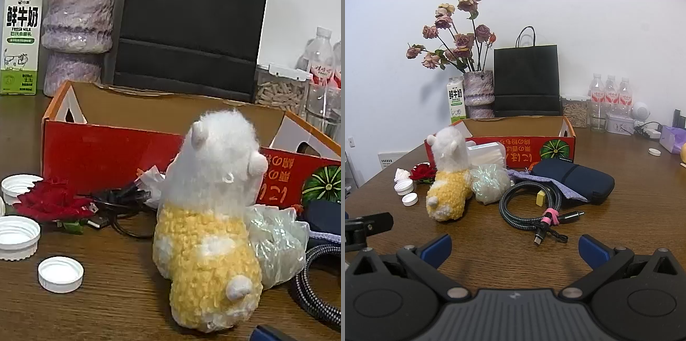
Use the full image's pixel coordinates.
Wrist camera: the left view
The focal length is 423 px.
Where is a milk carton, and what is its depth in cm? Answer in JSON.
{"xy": [21, 42], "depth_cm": 73.4}
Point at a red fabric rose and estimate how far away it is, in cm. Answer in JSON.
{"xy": [55, 202], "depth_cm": 33.0}
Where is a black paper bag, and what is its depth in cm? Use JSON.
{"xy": [190, 22], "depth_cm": 68.8}
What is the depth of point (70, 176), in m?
0.39
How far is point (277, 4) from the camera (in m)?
0.75
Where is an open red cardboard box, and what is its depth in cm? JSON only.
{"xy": [114, 141], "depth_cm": 36.8}
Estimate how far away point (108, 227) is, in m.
0.35
